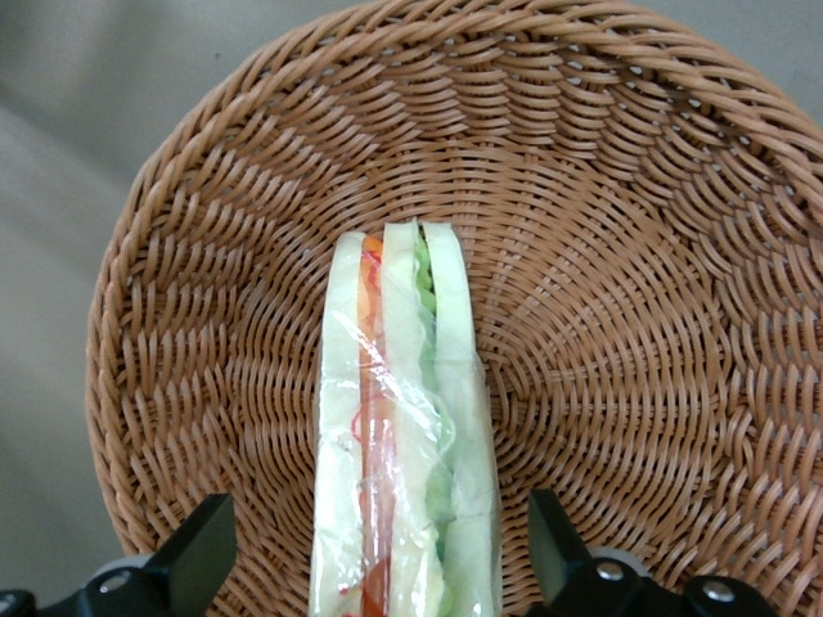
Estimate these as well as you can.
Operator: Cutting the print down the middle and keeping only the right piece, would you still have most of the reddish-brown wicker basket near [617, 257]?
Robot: yes
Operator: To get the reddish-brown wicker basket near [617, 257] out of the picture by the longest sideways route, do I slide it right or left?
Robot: left
